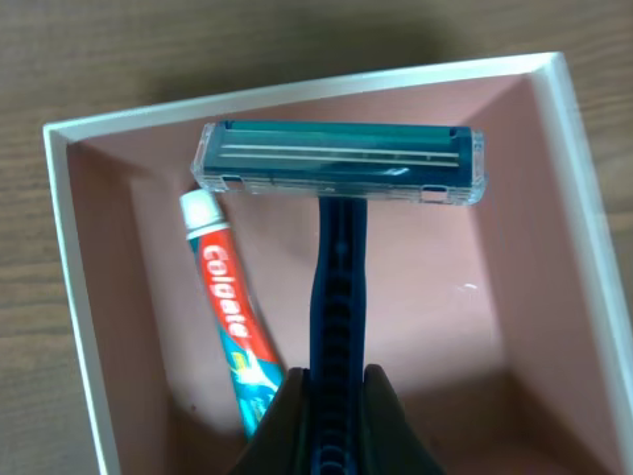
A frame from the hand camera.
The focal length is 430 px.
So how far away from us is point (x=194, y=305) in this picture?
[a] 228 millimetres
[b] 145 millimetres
[a]
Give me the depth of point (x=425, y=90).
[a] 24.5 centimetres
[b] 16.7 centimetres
[b]
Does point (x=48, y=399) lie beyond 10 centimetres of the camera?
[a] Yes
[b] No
[a]
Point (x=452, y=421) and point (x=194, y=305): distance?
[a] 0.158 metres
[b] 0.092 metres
[a]
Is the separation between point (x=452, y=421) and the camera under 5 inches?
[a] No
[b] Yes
[a]
